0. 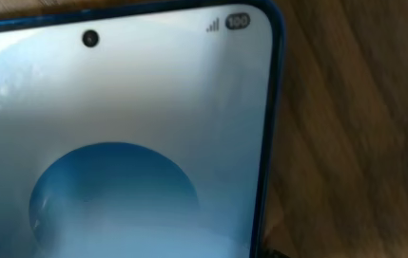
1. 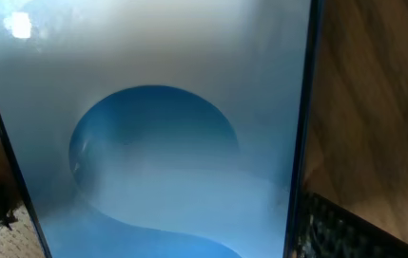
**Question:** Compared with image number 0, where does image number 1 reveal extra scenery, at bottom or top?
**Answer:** Bottom

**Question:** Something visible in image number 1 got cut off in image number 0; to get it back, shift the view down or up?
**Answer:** Down

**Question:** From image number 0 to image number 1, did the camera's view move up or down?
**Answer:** Down

